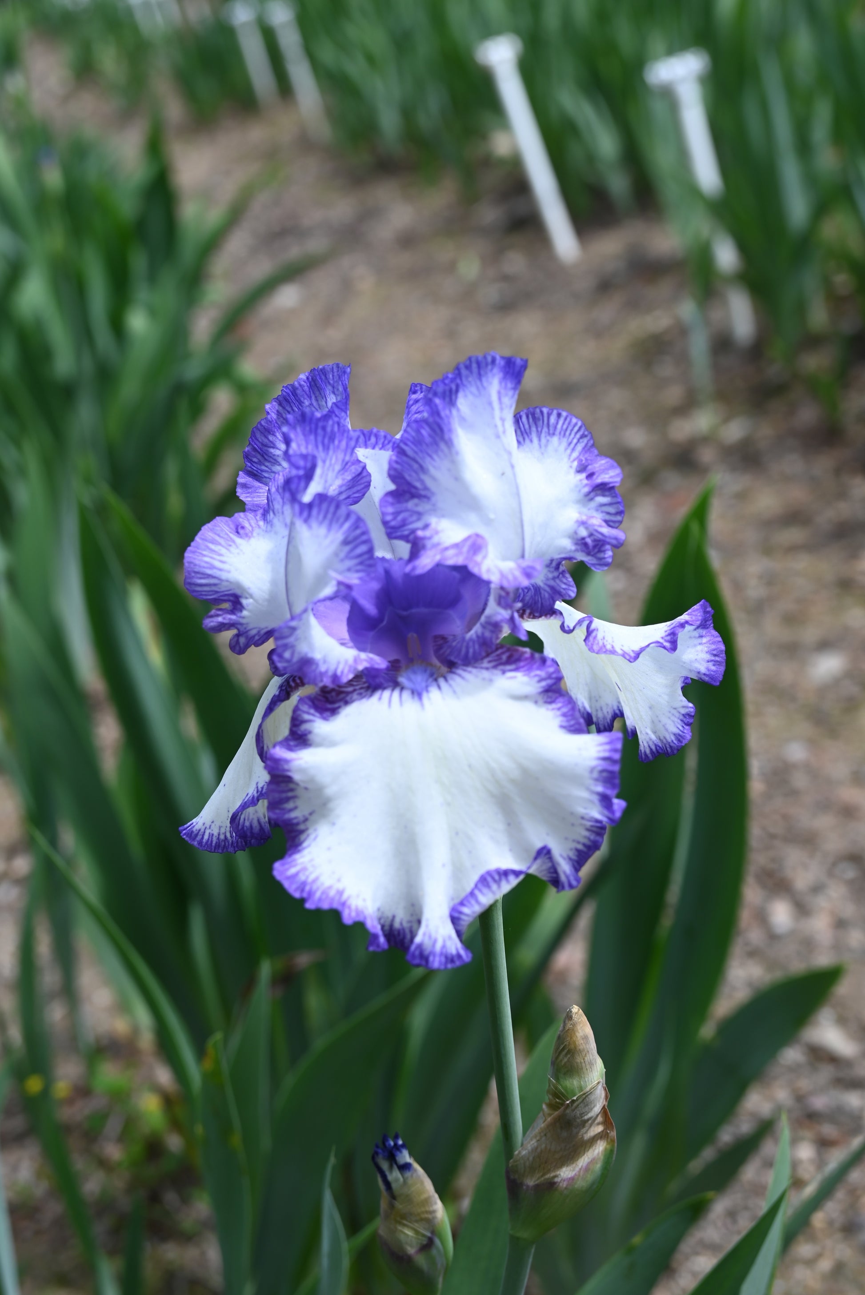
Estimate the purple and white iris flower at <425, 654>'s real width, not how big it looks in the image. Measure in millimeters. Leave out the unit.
123
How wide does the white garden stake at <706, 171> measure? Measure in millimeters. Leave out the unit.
25
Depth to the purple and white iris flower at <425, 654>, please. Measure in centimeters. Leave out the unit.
38.0
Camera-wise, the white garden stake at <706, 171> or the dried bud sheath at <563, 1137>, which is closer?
dried bud sheath
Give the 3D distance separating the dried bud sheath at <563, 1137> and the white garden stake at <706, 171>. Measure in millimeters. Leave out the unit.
1385
